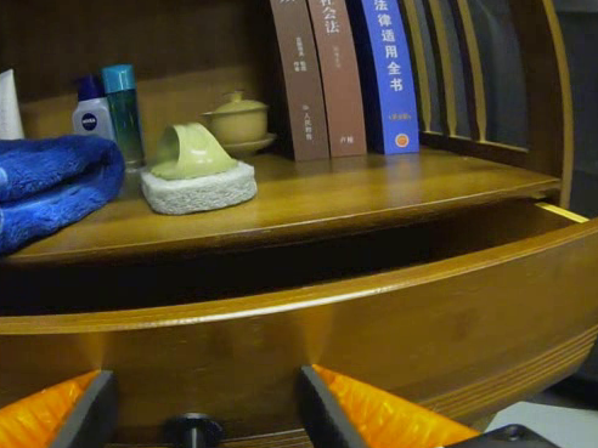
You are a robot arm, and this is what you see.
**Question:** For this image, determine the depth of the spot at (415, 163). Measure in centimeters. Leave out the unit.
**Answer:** 32.8

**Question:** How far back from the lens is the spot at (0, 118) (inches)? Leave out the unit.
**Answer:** 14.1

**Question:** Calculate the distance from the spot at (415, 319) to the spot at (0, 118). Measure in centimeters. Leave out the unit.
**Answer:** 48.6

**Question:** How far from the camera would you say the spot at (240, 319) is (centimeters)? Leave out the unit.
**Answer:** 12.9

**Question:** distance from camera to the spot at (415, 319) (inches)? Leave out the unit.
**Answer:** 5.8

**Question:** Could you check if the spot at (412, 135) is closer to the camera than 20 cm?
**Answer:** nope

